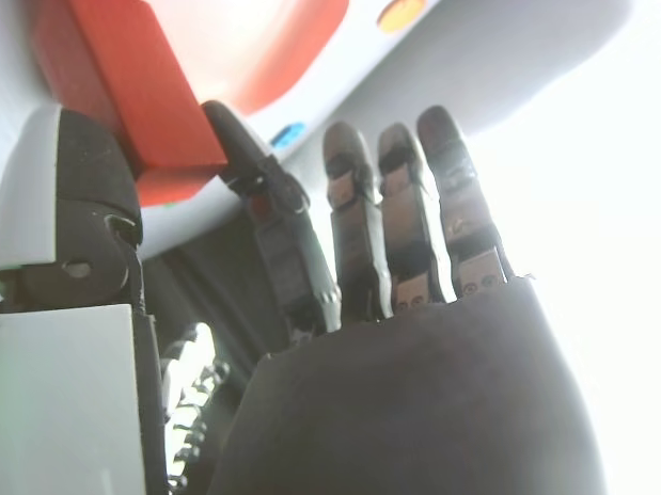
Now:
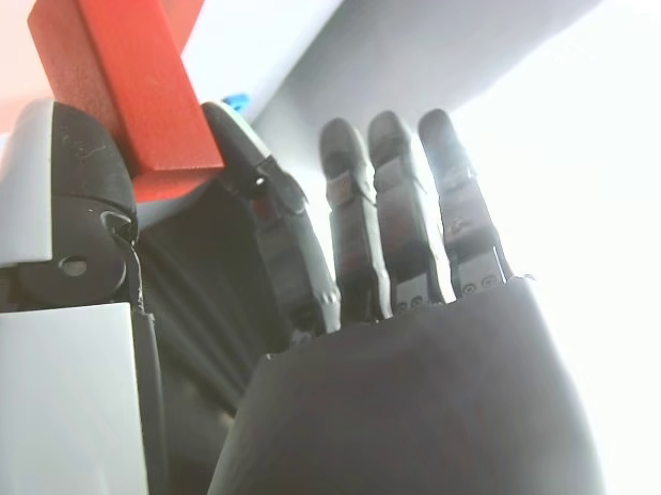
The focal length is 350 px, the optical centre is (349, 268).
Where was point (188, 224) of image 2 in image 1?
[223, 240]
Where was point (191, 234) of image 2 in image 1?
[225, 249]
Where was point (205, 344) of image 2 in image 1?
[236, 352]
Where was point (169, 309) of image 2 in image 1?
[203, 318]
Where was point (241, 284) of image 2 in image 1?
[270, 297]
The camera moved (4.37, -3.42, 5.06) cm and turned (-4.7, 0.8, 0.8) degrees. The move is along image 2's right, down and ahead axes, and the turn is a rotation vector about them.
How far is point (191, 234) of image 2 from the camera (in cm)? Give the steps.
Match in image 1: (225, 249)
Lens distortion: small
Corrected for the turn = (225, 249) rotated by (4.7, -0.8, -0.8) degrees = (218, 222)
Shift in x = 218 - 191 = 27 px
Pixels from centre = 218 - 349 = -131 px
Depth = (focal length × move right - pixels from centre × move ahead) / shift = (350 × 4.37 - (-131) × 5.06) / 27 = (1529.5 - (-662.86)) / 27 = 2192.36 / 27 = 81.2 cm
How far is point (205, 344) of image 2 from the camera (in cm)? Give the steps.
Match in image 1: (236, 352)
Lens distortion: small
Corrected for the turn = (236, 352) rotated by (4.7, -0.8, -0.8) degrees = (233, 324)
Shift in x = 233 - 205 = 28 px
Pixels from centre = 233 - 349 = -116 px
Depth = (focal length × move right - pixels from centre × move ahead) / shift = (350 × 4.37 - (-116) × 5.06) / 28 = (1529.5 - (-586.96)) / 28 = 2116.46 / 28 = 75.6 cm
